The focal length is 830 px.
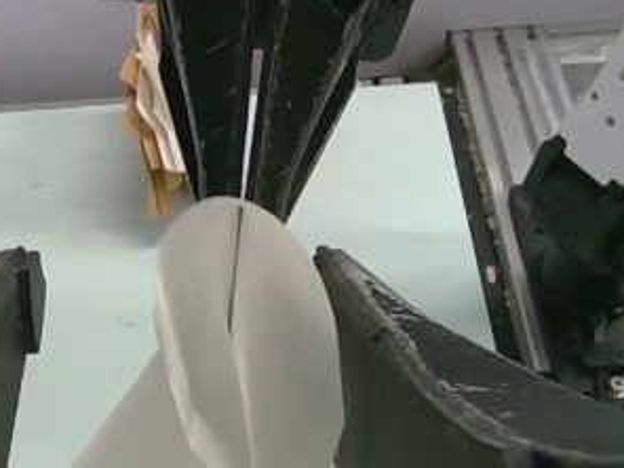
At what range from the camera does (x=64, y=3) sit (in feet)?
2.596

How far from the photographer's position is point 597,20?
846mm

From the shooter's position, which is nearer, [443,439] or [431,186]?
[443,439]

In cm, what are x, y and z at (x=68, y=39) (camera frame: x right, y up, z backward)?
(-25.4, 20.4, -82.6)

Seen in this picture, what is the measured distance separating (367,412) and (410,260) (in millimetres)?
569

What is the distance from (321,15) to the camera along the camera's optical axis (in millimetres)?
160

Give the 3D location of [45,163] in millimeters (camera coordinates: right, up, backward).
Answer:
(-254, 67, -759)

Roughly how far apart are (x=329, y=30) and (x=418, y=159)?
59.5 centimetres

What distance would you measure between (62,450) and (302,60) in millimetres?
488

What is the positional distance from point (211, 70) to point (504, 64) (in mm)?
701

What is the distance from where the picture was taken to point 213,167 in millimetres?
170

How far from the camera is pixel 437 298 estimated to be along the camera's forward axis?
0.657 metres

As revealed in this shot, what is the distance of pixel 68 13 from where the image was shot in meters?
0.803

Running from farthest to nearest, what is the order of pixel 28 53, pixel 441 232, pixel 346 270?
pixel 28 53 > pixel 441 232 > pixel 346 270

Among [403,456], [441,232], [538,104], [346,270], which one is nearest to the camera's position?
[403,456]

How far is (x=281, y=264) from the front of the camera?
145 millimetres

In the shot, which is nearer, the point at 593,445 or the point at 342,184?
the point at 593,445

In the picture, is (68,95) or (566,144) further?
(68,95)

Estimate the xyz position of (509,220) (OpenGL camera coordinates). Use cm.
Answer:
(15.4, 1.2, -69.0)

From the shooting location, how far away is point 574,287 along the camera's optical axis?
60.2 cm

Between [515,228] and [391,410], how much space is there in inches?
23.62

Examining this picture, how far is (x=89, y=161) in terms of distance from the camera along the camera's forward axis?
2.488 ft
